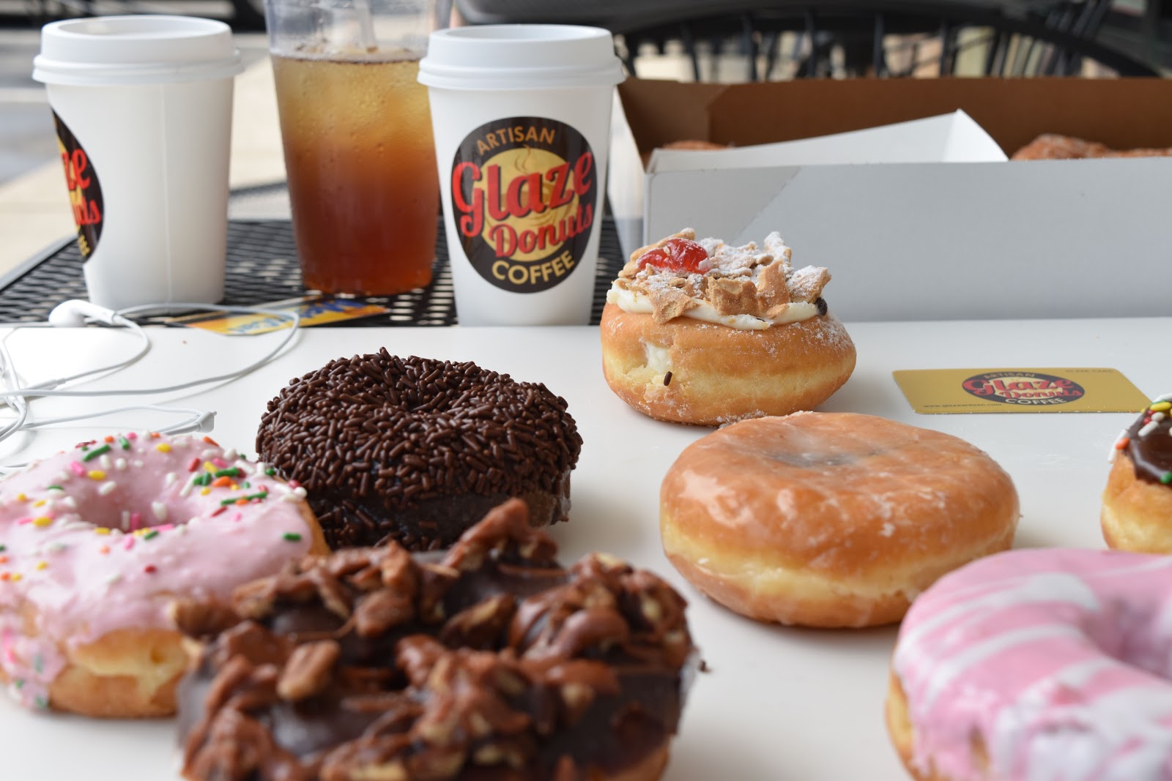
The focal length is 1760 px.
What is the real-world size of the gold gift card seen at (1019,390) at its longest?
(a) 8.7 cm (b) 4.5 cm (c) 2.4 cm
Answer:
a
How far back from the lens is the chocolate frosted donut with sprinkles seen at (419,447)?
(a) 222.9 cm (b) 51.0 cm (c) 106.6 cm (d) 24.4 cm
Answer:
b
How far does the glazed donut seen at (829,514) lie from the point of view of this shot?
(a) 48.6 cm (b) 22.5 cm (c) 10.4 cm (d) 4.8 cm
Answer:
a
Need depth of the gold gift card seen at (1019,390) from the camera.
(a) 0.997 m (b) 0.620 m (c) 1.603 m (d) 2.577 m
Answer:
b
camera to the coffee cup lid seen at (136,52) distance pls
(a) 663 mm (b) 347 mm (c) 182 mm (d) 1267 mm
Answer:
a
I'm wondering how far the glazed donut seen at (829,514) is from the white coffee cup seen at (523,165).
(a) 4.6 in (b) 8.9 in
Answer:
b
